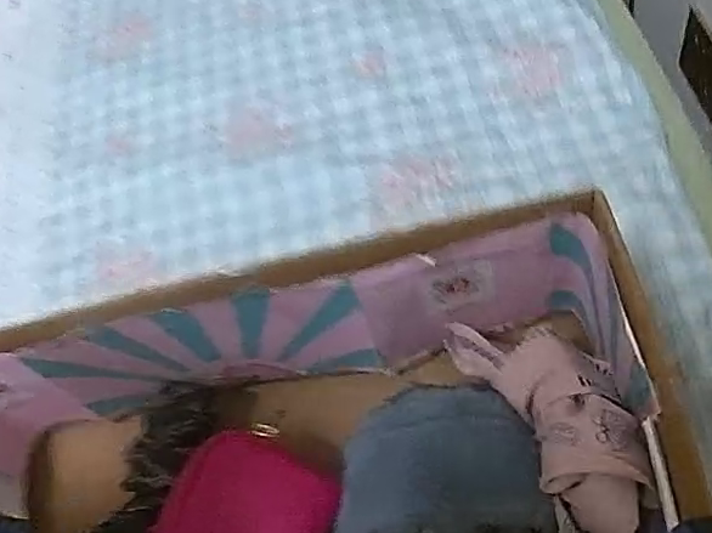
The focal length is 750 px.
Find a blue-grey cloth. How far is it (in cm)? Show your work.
Position in the image: (442, 509)
Edges: (343, 493), (544, 493)
Apparent size = 544 - 343 = 201 px
Physical size ≈ 7.7 cm
Depth = focal length · physical size / apparent size = 750 · 7.7 / 201 = 28.7 cm
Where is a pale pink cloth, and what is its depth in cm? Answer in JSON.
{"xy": [591, 448], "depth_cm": 24.3}
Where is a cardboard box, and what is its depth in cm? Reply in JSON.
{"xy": [17, 421], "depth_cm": 35.1}
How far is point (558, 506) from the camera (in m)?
0.26
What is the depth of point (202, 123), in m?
0.45
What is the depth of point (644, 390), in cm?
24.4
